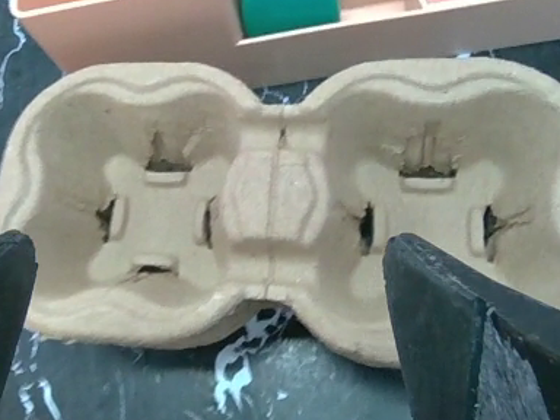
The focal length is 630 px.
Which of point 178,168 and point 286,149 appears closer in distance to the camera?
point 286,149

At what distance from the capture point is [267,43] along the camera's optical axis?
0.900 feet

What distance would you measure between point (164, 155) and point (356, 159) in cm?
8.1

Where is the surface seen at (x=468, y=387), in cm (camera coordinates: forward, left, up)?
(10.2, -2.9, -2.7)

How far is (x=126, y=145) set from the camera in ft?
0.856

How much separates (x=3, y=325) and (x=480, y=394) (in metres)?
0.093

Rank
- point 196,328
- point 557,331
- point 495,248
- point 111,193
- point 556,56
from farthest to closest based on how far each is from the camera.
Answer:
point 556,56 > point 111,193 > point 495,248 > point 196,328 > point 557,331

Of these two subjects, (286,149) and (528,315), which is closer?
(528,315)

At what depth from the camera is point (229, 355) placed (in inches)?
10.85

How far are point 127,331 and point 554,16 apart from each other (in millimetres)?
226

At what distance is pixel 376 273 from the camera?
0.245 m

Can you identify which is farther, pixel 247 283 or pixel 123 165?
pixel 123 165

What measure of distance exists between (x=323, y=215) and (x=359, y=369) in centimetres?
8.5

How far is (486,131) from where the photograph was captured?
23.4cm

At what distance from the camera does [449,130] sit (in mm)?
234

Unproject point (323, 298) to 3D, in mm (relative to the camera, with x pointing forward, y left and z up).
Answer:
(213, -14, -29)

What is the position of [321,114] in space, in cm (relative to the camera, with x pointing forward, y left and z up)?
(22.8, -1.4, 3.5)

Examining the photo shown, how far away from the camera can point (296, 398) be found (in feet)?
0.878

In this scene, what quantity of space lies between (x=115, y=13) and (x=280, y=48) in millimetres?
76

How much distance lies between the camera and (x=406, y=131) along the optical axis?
0.237 metres

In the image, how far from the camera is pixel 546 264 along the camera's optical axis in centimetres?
21.2

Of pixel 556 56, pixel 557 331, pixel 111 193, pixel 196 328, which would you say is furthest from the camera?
pixel 556 56
